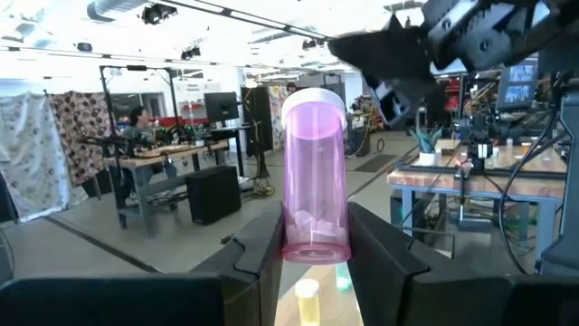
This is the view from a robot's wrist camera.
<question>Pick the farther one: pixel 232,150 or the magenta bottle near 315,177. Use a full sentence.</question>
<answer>Between pixel 232,150 and the magenta bottle near 315,177, the more distant from the lens is pixel 232,150.</answer>
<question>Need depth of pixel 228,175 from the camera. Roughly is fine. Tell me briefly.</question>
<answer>Pixel 228,175 appears at a camera distance of 358 centimetres.</answer>
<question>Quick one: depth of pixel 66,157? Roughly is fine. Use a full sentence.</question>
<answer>From the viewpoint of this photo, pixel 66,157 is 358 centimetres away.</answer>
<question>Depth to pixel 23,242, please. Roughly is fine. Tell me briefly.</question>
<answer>The depth of pixel 23,242 is 311 centimetres.</answer>
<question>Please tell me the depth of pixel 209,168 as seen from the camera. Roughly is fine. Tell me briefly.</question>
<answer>Measured from the camera, pixel 209,168 is 355 centimetres away.</answer>
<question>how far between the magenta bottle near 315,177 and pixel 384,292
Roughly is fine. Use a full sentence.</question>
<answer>The 3D distance between the magenta bottle near 315,177 and pixel 384,292 comes to 4 centimetres.</answer>
